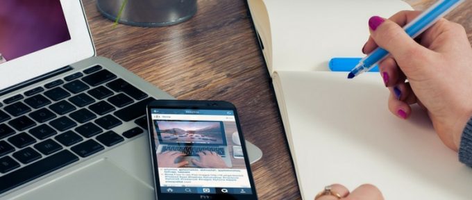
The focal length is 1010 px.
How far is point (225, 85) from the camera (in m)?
0.766
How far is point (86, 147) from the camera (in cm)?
67.0
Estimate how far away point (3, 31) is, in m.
0.695
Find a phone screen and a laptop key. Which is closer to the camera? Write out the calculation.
Phone screen: pixel (198, 152), depth: about 65.5 cm
Laptop key: pixel (126, 89), depth: about 72.6 cm
Compare the depths: 65.5 < 72.6
Answer: phone screen
